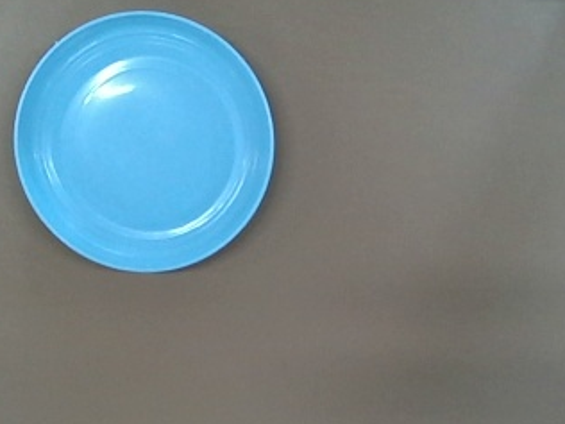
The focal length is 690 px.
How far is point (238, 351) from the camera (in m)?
0.58
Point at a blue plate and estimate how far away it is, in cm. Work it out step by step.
Location: (145, 138)
Opposite edges: (13, 142), (276, 142)
Apparent size = 276 - 13 = 263 px
Actual size ≈ 20.3 cm
Depth = focal length × actual size / apparent size = 690 × 20.3 / 263 = 53.3 cm
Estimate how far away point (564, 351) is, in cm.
58.3
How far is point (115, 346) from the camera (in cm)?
57.8
